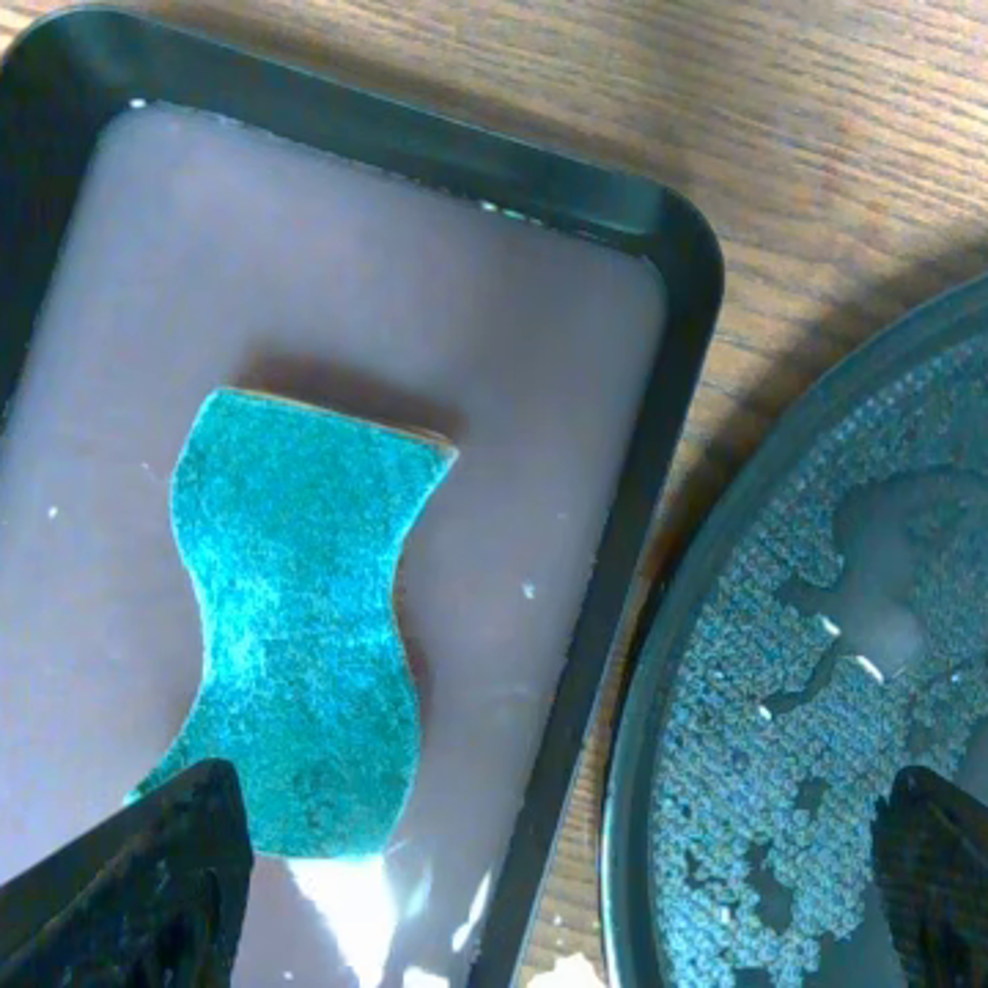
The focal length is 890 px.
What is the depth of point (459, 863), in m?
0.260
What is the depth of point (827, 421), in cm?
26.0
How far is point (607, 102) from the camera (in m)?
0.268
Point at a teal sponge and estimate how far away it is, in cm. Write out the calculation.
Location: (306, 618)
Edge pixels: (263, 854), (321, 411)
Size in pixels = √((321 - 263)² + (854 - 411)²) = 447 px
Actual size ≈ 11.3 cm
Depth = focal length × actual size / size in pixels = 890 × 11.3 / 447 = 22.5 cm
